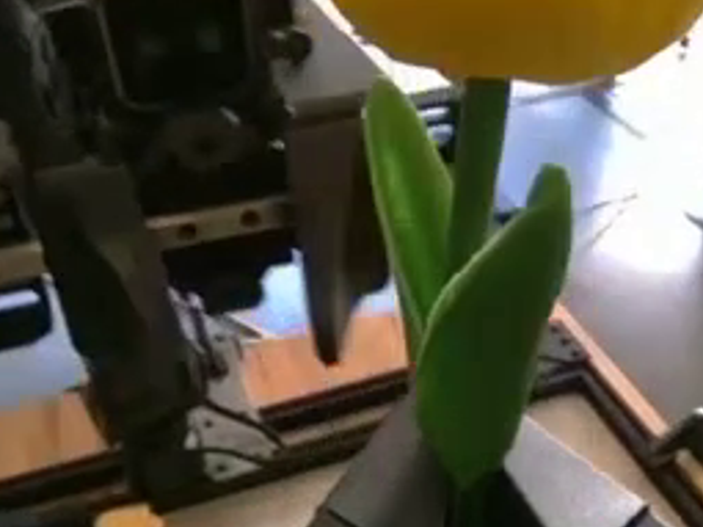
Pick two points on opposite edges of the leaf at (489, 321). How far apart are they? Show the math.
True size ≈ 1.1 cm
Endpoints: (436, 305), (541, 337)
Apparent size = sqrt((541 - 436)^2 + (337 - 305)^2) = 110 px
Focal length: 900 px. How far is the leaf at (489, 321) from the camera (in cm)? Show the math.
Distance from the camera = focal length * true size / apparent size = 900 * 1.1 / 110 = 9.0 cm
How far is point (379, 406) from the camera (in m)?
0.796
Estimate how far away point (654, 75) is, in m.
3.526
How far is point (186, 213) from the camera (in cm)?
27.7
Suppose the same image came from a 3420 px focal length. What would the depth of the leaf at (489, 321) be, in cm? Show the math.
Distance from the camera = focal length * true size / apparent size = 3420 * 1.1 / 110 = 34.2 cm
